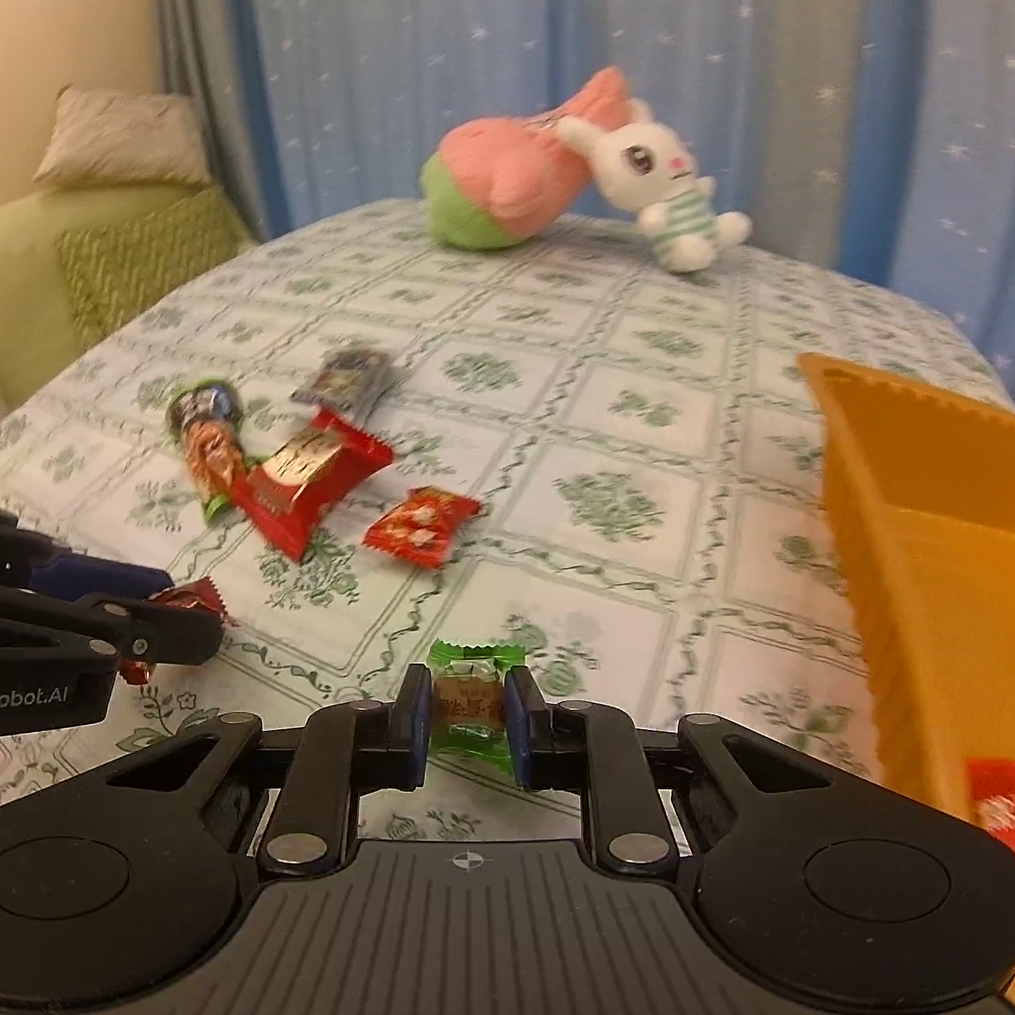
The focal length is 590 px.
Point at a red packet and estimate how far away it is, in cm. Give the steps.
Pixel: (327, 460)
Endpoints: (258, 530), (355, 427)
Span in the image = √((355 − 258)² + (530 − 427)²) = 141 px
True span ≈ 6.1 cm
Distance = focal length × true span ÷ span in the image = 590 × 6.1 ÷ 141 = 25.5 cm
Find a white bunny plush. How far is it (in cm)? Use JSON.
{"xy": [644, 170], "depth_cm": 41.5}
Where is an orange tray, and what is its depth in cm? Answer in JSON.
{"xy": [960, 505], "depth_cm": 23.2}
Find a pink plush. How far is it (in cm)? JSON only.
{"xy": [509, 167], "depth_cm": 41.6}
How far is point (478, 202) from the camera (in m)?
0.45
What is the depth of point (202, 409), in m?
0.29
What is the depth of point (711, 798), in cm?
7.0
